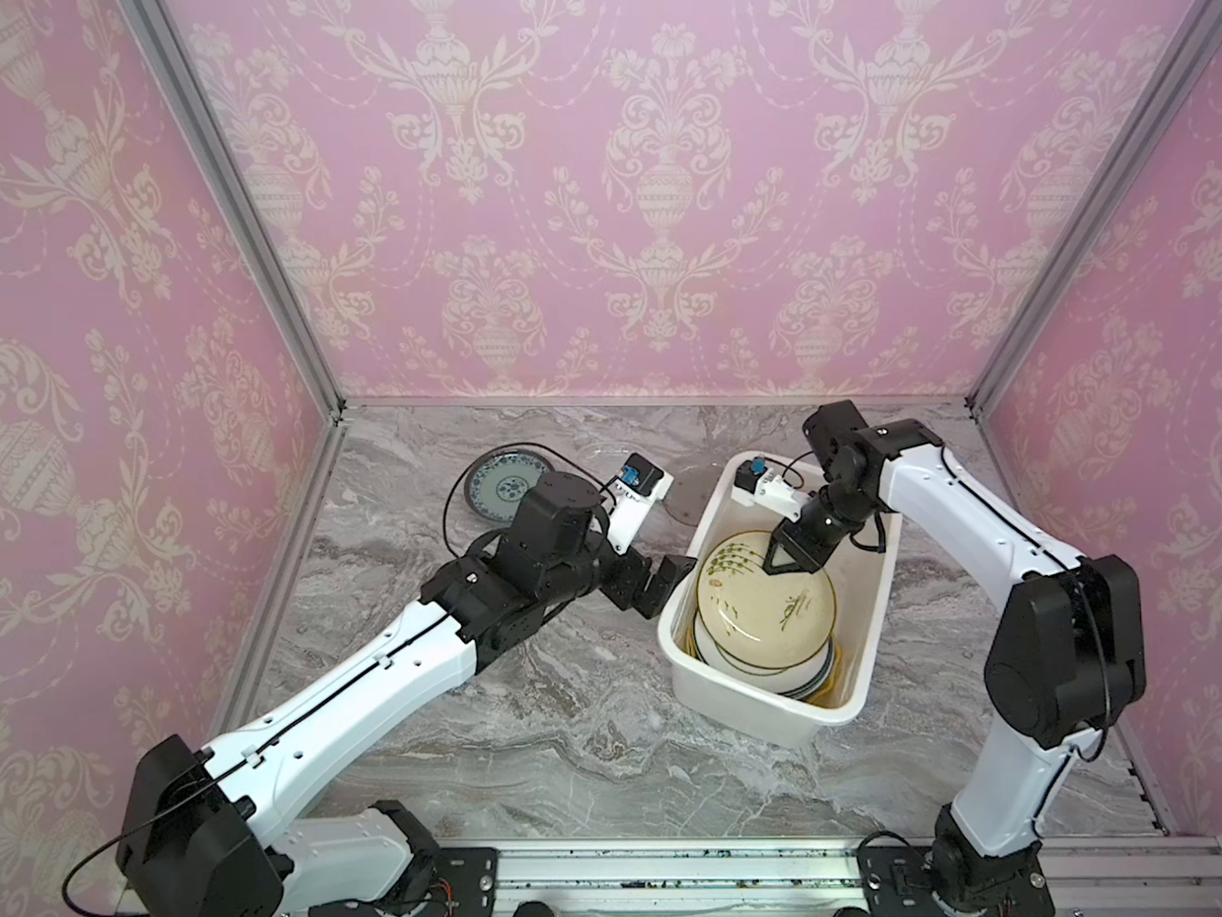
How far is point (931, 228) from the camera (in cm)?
100.6
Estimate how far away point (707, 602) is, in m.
0.893
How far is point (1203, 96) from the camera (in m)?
0.805
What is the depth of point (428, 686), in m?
0.507
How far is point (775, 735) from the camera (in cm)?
85.7
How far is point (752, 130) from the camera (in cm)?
89.4
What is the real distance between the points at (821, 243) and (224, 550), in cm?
97.9
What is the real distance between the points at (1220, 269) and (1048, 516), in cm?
43.9
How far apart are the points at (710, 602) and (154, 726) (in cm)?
69.1
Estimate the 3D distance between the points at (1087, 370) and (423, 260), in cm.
101.7
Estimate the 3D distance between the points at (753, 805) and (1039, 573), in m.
0.472
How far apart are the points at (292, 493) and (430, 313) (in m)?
0.389
